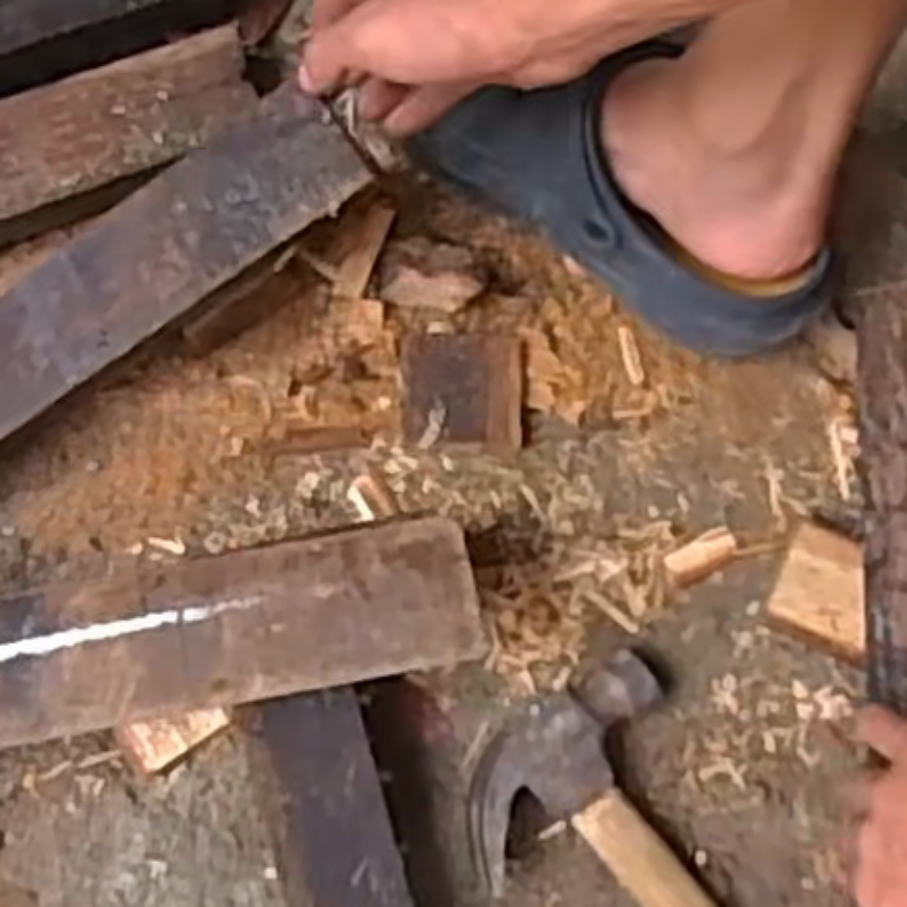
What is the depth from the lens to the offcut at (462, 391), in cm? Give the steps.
Edges: (475, 326), (475, 453)
Physical size parallel to the image plane ~ 6.6 cm
Apparent size = 453 - 326 = 127 px
Focal length ~ 1370 px
Depth = focal length * physical size / apparent size = 1370 * 6.6 / 127 = 71.2 cm
